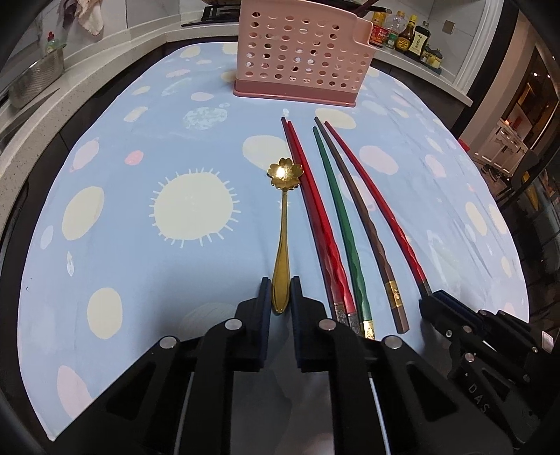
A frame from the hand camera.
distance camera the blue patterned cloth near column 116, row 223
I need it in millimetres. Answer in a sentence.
Relative to the camera, the blue patterned cloth near column 116, row 223 sits at a depth of 131 millimetres.
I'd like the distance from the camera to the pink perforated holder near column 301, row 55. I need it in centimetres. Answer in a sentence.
From the lens, the pink perforated holder near column 301, row 55 is about 20.4 centimetres away.
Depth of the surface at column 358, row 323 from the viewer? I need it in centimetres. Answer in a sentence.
From where the picture was taken, the surface at column 358, row 323 is about 12.1 centimetres away.
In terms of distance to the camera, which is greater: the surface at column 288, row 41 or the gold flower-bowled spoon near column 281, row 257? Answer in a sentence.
Measured from the camera, the farther of the surface at column 288, row 41 and the gold flower-bowled spoon near column 281, row 257 is the surface at column 288, row 41.
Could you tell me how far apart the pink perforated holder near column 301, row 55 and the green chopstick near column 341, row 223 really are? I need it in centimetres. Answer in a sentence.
Measured in 3D, the distance from the pink perforated holder near column 301, row 55 to the green chopstick near column 341, row 223 is 21.5 centimetres.
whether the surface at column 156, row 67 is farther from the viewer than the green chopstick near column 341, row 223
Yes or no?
yes
